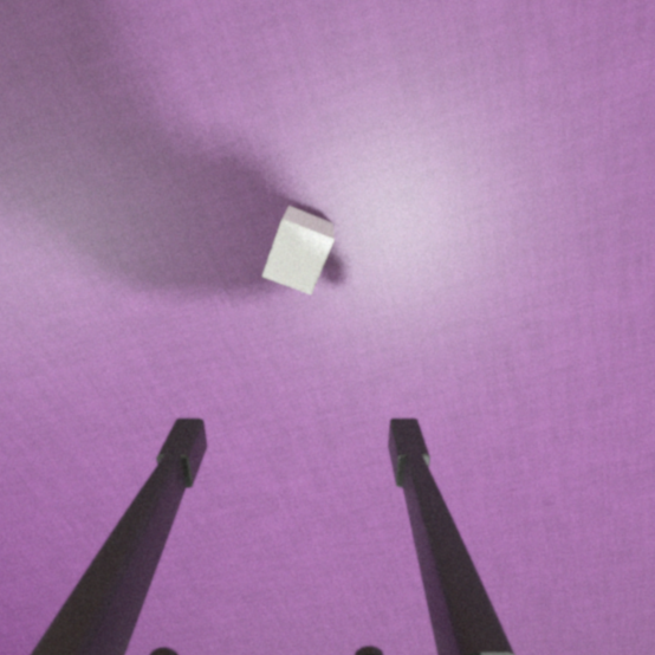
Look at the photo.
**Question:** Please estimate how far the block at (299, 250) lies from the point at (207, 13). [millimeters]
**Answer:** approximately 123 millimeters

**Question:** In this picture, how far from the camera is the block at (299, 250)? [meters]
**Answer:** approximately 0.220 meters

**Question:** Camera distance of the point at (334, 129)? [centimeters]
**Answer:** approximately 23.1 centimeters

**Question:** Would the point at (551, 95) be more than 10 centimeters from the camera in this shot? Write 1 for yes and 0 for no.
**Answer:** 1

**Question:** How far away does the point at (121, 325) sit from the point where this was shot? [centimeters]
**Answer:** approximately 28.3 centimeters

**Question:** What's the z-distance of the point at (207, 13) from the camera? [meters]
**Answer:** approximately 0.209 meters

